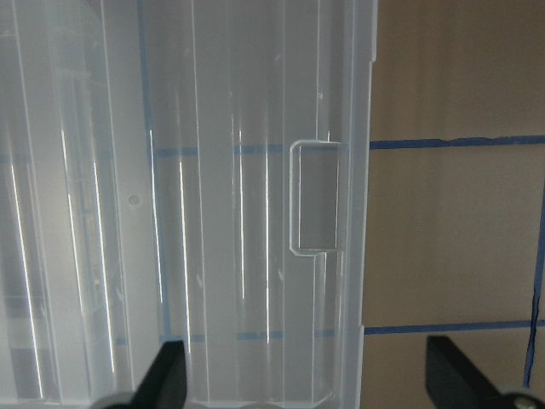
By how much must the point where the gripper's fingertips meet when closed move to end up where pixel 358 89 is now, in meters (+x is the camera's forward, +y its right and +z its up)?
(0.119, 0.047, 0.139)

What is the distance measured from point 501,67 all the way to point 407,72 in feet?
0.356

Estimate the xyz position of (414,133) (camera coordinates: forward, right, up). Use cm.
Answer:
(46.7, 16.5, 8.4)

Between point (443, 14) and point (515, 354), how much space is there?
445mm

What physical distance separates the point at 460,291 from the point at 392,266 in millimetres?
96

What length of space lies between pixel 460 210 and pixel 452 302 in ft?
0.401

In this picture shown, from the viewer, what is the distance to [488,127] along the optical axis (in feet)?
1.533

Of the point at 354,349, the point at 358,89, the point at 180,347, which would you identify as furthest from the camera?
the point at 354,349

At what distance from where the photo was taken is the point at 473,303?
0.513m

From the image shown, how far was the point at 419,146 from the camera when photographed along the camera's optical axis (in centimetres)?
47.1

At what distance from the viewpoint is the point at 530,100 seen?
0.462 metres

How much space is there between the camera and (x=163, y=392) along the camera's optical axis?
116 mm

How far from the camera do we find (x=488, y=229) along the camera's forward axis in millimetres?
493

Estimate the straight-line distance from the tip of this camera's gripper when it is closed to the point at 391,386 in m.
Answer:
0.445

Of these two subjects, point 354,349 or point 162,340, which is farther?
point 162,340

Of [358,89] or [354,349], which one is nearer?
[358,89]

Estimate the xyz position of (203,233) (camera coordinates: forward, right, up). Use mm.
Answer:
(470, -83, -34)

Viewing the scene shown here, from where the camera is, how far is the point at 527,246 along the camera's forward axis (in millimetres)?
498

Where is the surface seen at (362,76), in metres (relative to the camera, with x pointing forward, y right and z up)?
(0.274, 0.061, 0.089)

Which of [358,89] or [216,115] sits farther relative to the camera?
[216,115]

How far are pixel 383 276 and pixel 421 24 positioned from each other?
0.301 meters

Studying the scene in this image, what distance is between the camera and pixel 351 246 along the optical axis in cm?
29.4

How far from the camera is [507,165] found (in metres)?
0.477

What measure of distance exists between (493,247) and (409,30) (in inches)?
11.18

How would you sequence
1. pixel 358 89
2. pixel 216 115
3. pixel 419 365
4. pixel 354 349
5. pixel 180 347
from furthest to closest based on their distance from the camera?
pixel 419 365
pixel 216 115
pixel 354 349
pixel 358 89
pixel 180 347

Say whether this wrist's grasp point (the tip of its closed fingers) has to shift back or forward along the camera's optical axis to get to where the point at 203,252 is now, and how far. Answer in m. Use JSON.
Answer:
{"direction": "forward", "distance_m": 0.314}

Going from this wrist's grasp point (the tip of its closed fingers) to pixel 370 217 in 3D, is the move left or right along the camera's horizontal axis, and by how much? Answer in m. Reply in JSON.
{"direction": "right", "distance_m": 0.106}
